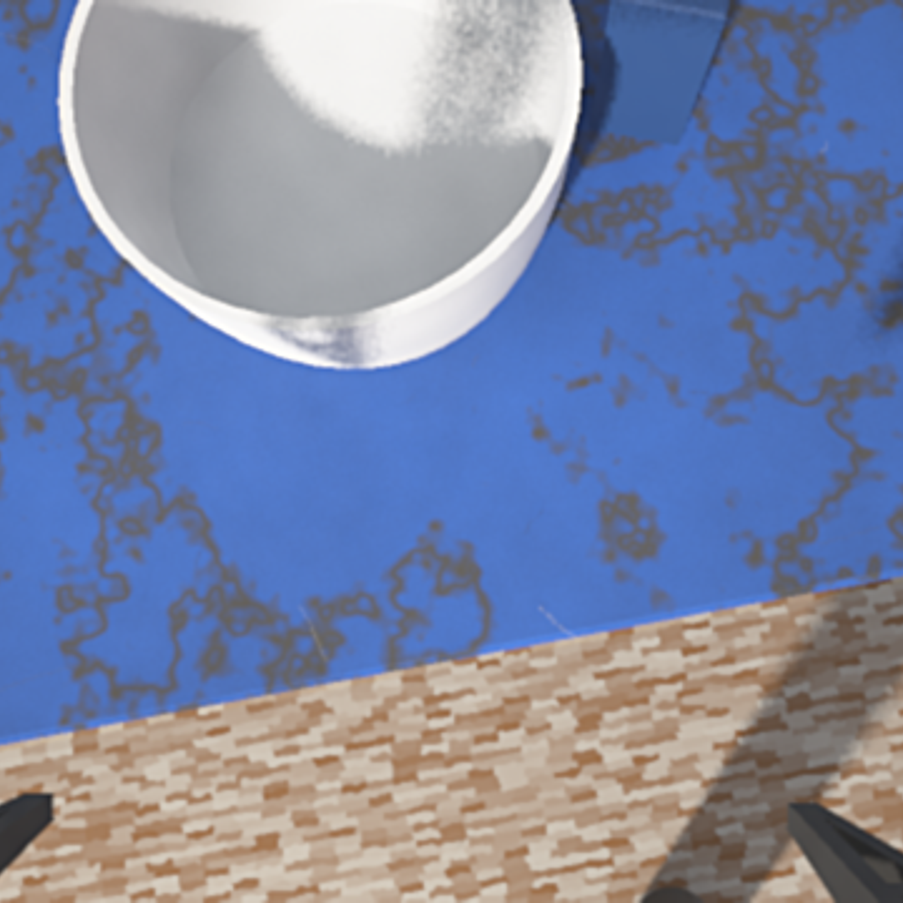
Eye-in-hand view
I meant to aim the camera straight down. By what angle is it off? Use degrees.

9

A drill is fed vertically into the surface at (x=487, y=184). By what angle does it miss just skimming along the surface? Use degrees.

90

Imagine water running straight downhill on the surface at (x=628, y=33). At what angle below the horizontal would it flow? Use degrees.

90

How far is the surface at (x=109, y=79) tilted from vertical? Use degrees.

2

